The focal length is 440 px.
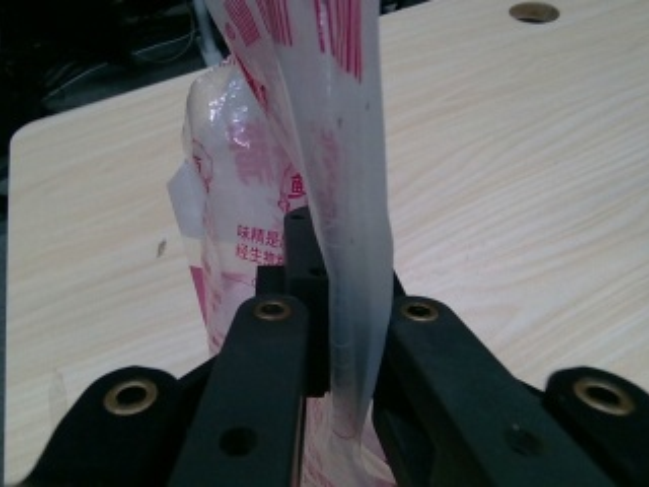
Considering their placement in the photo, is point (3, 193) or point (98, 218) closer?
point (98, 218)

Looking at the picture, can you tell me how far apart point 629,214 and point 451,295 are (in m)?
0.14

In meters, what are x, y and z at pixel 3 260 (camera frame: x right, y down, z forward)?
(-0.849, 0.045, 1.095)

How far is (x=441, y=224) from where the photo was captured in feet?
1.03

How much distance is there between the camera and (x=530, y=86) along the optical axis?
1.336ft

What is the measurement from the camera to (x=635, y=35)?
0.45 m

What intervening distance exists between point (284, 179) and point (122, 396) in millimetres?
89

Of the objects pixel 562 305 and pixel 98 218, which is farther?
pixel 98 218

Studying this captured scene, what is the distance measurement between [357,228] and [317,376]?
30 millimetres

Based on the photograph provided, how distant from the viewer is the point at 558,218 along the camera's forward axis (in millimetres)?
312

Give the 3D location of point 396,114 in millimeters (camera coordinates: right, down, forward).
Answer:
(62, -112, 390)

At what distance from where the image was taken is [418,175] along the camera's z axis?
1.126 feet

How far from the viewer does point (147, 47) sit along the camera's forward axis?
1752 mm

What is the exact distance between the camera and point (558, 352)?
25.4 cm

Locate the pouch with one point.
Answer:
(299, 173)

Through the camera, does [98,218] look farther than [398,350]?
Yes

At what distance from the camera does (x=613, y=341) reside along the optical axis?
0.844 ft

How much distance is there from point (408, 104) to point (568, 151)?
133 millimetres
